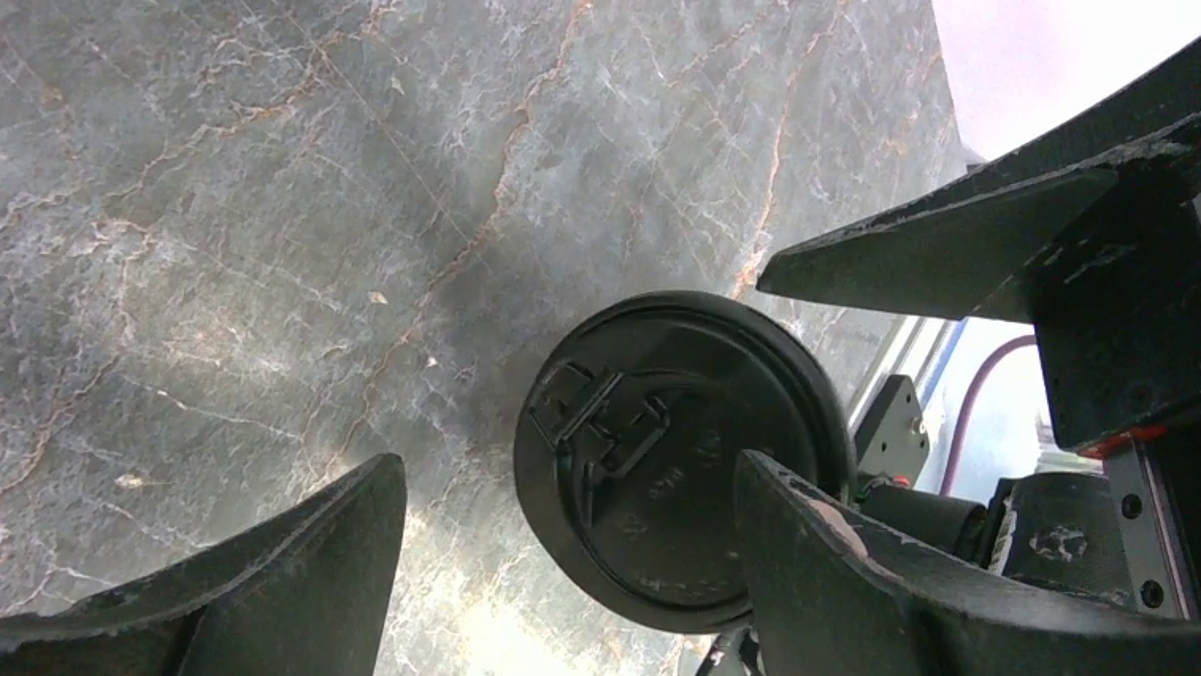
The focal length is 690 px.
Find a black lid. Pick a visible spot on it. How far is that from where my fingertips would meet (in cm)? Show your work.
Where the fingertips would meet: at (566, 469), depth: about 14.9 cm
Black lid: at (679, 384), depth: about 16.5 cm
Forward = object depth - fingertip depth = 16.5 - 14.9 = 1.6 cm
Right of the fingertips: about 2.7 cm
Down from the fingertips: about -1.8 cm
Total distance = sqrt(forward^2 + right^2 + down^2) = sqrt(1.6^2 + 2.7^2 + (-1.8)^2) = 3.6 cm
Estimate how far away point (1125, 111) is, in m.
0.139
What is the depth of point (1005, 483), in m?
0.328
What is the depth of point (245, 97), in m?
0.160
